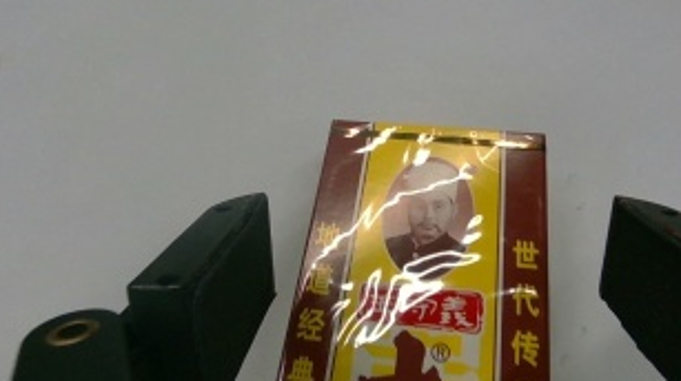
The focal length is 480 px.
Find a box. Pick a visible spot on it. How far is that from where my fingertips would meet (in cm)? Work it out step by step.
Where the fingertips would meet: pixel (431, 229), depth ≈ 11.4 cm
Box: pixel (415, 379), depth ≈ 10.2 cm
Forward = object depth - fingertip depth = 10.2 - 11.4 = -1.2 cm
Right of the fingertips ≈ -0.4 cm
Down from the fingertips ≈ 3.1 cm
Total distance = √(forward² + right² + down²) = √((-1.2)² + (-0.4)² + 3.1²) = 3.3 cm
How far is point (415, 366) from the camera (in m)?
0.104
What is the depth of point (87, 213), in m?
0.152
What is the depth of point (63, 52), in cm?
18.4
